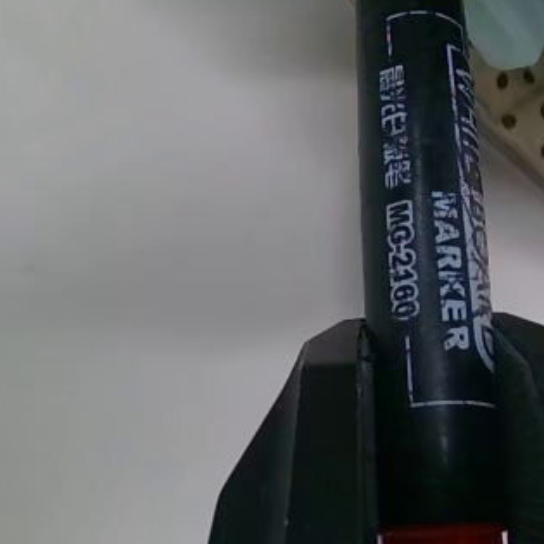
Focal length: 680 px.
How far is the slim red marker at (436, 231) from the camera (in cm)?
9.6
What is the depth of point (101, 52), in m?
0.133
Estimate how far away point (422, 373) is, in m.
0.085
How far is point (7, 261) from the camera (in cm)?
12.0
